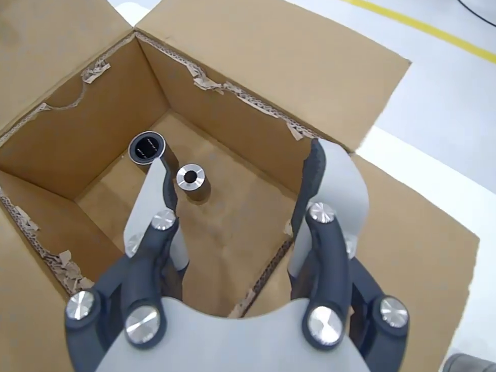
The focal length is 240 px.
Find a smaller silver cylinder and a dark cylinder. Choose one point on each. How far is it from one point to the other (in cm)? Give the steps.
Smaller silver cylinder: at (193, 182), depth ≈ 33.7 cm
Dark cylinder: at (148, 146), depth ≈ 34.4 cm
Gap across the image ≈ 8.2 cm
Depth gap = 34.4 - 33.7 = 0.7 cm
Distance = √(gap across the image² + depth gap²) = √(8.2² + 0.7²) = 8.2 cm
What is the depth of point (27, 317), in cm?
16.6
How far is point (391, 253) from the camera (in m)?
0.173
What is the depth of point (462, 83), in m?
1.219
